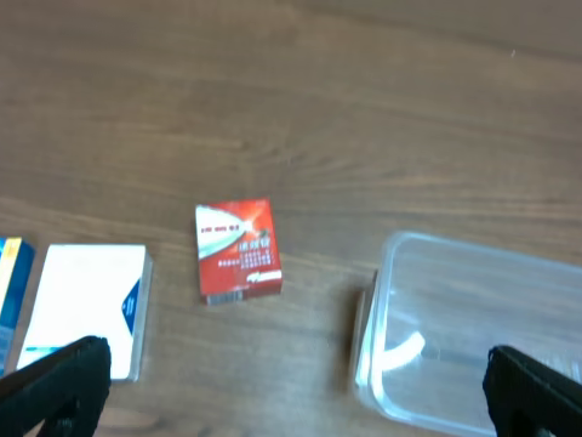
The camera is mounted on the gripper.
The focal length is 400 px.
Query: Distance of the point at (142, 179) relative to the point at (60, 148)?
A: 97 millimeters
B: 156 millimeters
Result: A
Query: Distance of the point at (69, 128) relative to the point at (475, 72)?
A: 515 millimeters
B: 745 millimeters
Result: A
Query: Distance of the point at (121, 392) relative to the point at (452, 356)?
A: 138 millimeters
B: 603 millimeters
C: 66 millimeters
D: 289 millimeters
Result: D
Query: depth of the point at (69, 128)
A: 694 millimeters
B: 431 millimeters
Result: B
